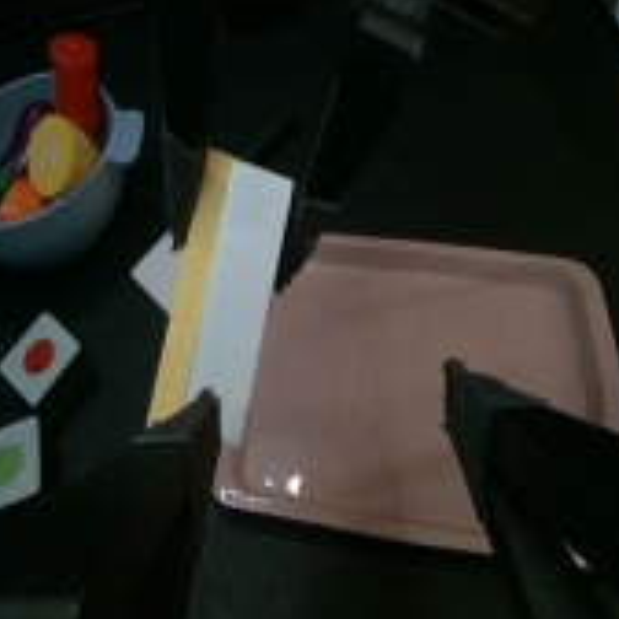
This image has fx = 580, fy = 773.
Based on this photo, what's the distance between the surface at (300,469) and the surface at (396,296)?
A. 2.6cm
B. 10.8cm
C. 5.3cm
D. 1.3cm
B
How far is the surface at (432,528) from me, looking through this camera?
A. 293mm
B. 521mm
A
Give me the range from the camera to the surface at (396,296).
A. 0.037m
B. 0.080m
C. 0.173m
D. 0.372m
D
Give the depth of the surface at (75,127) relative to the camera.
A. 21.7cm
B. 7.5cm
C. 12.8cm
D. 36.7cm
D
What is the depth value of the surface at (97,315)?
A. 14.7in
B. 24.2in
A
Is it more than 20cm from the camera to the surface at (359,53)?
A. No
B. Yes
A
